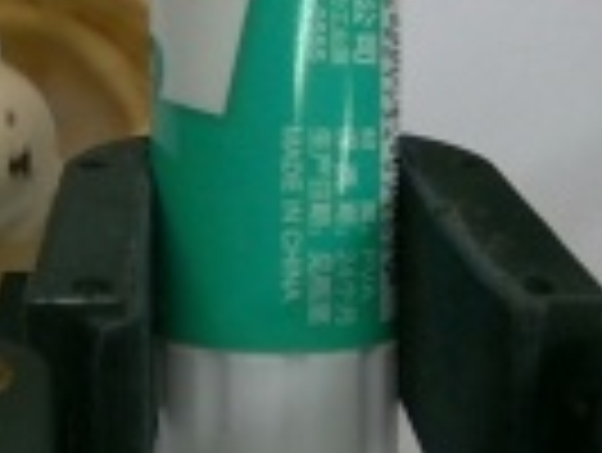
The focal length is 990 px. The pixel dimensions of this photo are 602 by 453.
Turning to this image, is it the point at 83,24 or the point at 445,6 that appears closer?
the point at 83,24

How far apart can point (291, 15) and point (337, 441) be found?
35 mm

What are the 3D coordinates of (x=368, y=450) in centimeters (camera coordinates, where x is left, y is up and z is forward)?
(-0.5, -1.9, 8.5)

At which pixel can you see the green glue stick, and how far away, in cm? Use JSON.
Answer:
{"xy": [273, 33], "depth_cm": 7.7}

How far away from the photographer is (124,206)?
80 millimetres

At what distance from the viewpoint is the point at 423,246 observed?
8.2 centimetres

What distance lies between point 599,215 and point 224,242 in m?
0.259

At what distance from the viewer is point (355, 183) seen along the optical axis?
0.265 ft

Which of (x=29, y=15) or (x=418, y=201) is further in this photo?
(x=29, y=15)

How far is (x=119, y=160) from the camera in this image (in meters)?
0.090

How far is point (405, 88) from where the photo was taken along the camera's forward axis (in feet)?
1.085

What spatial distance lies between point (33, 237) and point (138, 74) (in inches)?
2.31

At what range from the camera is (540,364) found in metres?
0.070

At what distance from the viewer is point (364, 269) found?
0.270 ft

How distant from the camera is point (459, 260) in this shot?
0.076 meters

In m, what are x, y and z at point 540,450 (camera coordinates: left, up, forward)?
(-0.016, -0.015, 0.072)

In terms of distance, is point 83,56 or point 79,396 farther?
point 83,56
